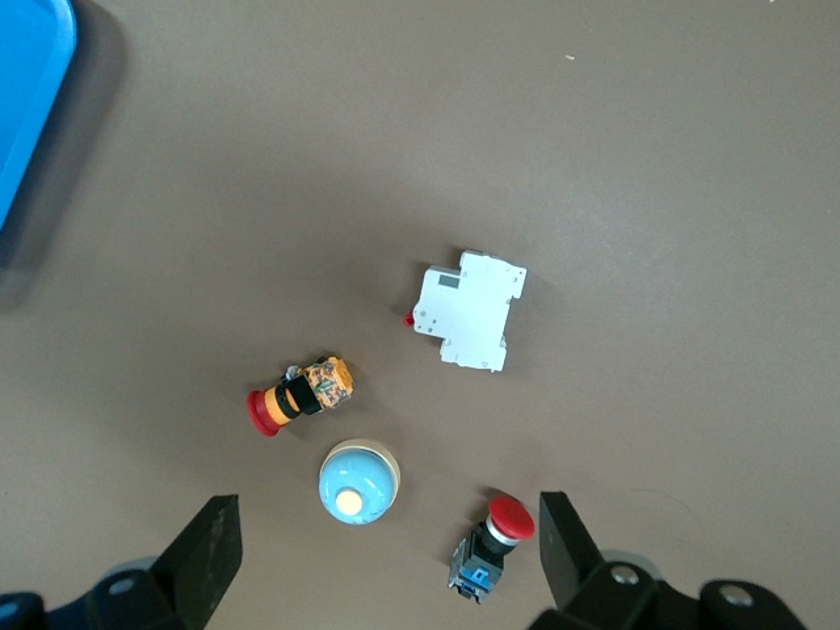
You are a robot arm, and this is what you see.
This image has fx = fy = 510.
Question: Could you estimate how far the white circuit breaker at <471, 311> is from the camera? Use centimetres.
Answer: 34.6 cm

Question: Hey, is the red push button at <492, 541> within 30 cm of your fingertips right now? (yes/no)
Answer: yes

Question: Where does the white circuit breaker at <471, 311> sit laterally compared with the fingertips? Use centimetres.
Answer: right 4.6 cm

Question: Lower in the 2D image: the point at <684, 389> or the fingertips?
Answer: the fingertips

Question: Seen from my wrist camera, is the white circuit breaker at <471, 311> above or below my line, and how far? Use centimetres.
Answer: up 4.2 cm

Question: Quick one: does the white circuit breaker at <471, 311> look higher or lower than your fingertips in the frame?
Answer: higher

